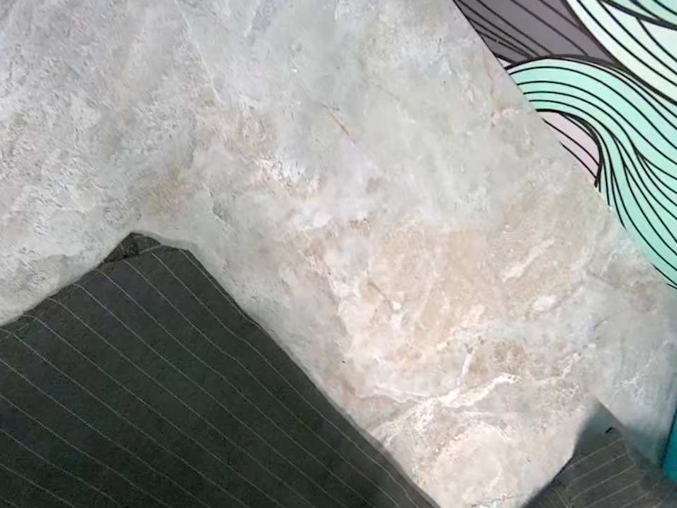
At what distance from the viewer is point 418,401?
354 millimetres

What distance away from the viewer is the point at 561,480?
440mm

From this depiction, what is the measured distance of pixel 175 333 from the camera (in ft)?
0.827

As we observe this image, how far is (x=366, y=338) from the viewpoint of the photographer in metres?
0.333

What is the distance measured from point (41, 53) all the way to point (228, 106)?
0.095 meters

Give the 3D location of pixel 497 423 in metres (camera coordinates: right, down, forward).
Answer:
(0.135, 0.138, 0.401)

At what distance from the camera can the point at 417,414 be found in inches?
13.89

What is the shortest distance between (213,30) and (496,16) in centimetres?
24.4

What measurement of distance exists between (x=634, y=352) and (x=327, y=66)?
0.438 m

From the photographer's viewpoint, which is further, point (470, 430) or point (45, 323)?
point (470, 430)

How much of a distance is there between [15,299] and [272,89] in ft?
0.600

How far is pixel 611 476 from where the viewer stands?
43.6 centimetres

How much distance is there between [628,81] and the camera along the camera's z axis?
1.404ft

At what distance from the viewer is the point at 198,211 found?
10.83 inches

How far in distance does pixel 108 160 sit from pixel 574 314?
422 mm

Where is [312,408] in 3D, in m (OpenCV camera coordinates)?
(-0.018, 0.094, 0.298)

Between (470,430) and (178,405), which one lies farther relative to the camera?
(470,430)

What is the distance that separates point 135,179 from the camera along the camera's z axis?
25.8 centimetres

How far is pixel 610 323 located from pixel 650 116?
7.29 inches

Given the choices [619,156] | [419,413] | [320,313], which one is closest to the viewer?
[320,313]

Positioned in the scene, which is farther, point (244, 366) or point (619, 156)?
point (619, 156)

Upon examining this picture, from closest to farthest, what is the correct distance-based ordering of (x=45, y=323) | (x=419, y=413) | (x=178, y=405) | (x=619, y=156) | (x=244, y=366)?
(x=45, y=323) → (x=178, y=405) → (x=244, y=366) → (x=419, y=413) → (x=619, y=156)

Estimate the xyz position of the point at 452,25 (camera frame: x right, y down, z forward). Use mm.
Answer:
(86, -158, 401)
